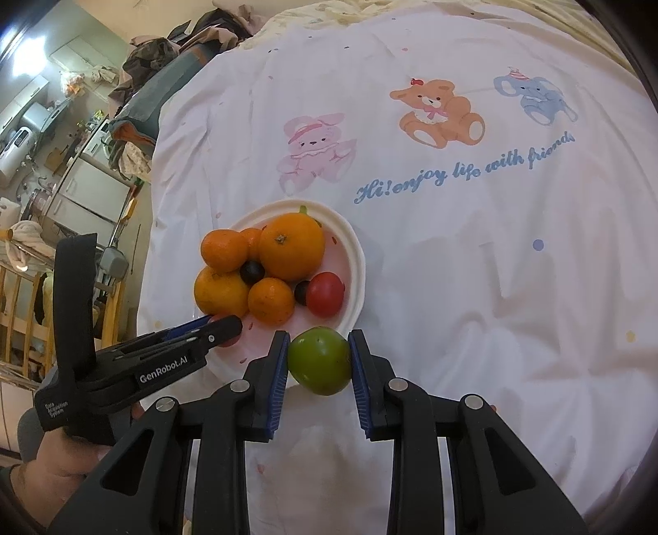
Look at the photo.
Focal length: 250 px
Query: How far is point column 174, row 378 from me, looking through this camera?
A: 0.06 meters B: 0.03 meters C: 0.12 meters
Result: C
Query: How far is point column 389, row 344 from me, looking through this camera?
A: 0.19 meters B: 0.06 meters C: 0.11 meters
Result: A
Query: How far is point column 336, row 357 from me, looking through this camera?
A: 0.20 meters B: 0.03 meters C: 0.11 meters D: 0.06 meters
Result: C
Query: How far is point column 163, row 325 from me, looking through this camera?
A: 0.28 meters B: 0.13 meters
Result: A
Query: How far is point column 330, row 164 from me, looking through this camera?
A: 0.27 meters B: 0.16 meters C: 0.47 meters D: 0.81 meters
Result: A
